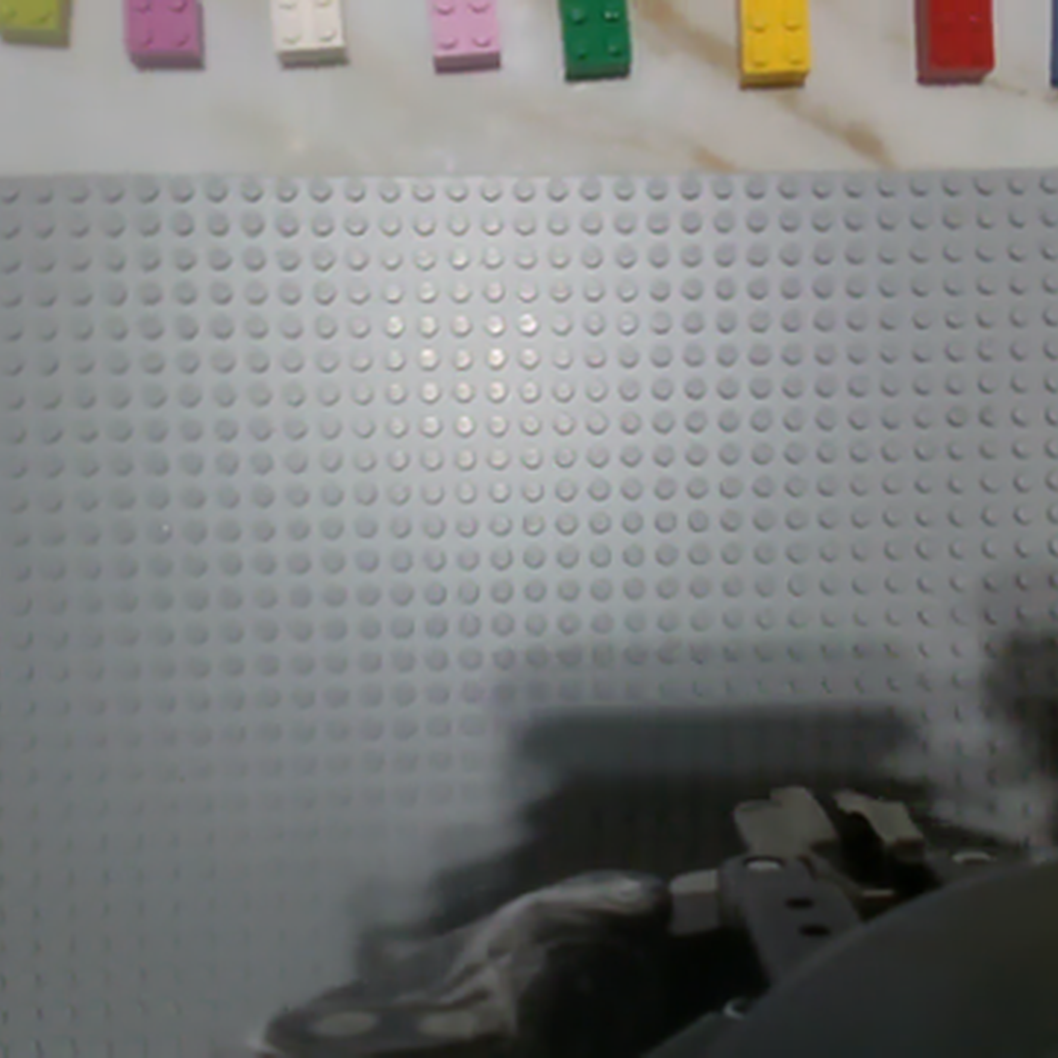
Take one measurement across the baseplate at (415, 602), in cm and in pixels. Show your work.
True size ≈ 17.4 cm
Edges: (413, 181), (418, 913)
Apparent size = √((418 − 413)² + (913 − 181)²) = 732 px
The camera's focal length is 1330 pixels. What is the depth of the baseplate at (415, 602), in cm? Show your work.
Distance = focal length × true size ÷ apparent size = 1330 × 17.4 ÷ 732 = 31.6 cm
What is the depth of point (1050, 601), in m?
0.33
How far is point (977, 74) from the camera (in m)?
0.32
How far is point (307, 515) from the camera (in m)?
0.32
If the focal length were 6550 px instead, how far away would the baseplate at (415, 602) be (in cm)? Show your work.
Distance = focal length × true size ÷ apparent size = 6550 × 17.4 ÷ 732 = 155.7 cm
